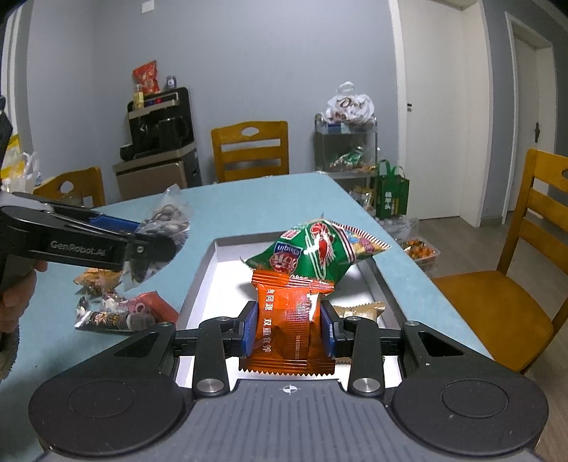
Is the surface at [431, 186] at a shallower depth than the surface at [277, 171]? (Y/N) N
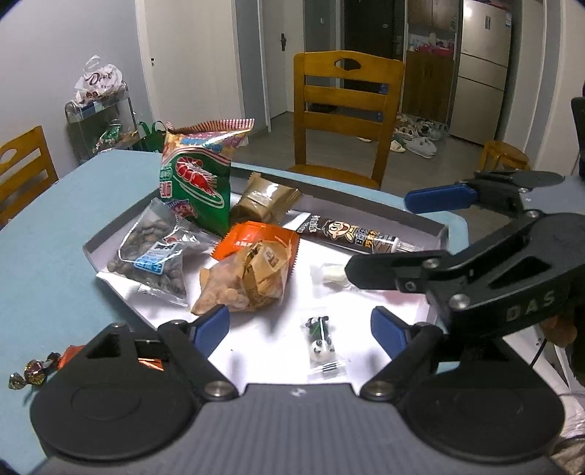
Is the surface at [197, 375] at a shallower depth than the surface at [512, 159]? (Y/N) Y
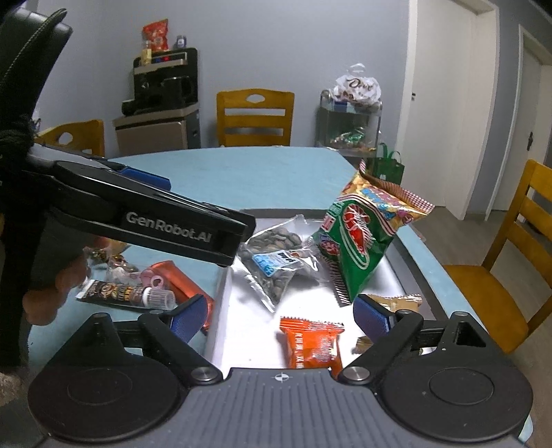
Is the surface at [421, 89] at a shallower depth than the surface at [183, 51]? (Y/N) N
